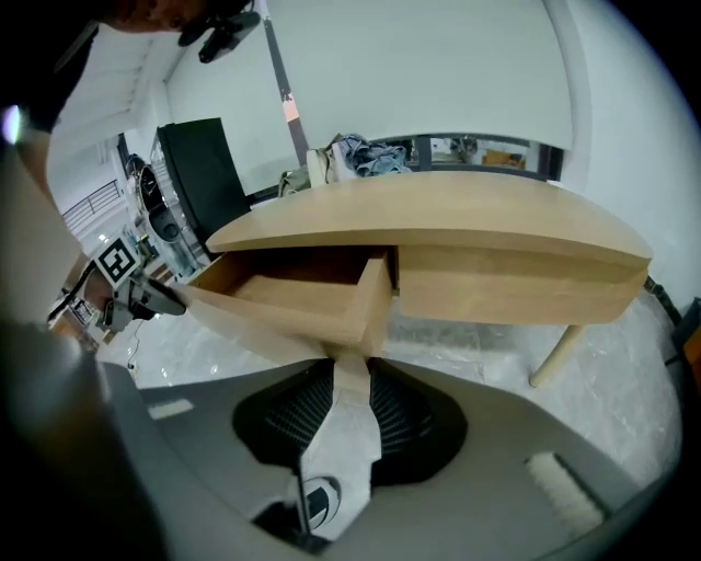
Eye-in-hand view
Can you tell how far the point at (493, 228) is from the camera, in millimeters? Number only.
105

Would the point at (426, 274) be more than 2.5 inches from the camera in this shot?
Yep.

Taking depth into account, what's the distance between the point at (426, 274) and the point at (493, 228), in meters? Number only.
0.075

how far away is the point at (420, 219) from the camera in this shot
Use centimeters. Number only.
13.8

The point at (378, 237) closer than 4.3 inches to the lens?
Nope.

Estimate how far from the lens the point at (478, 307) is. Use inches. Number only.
6.4

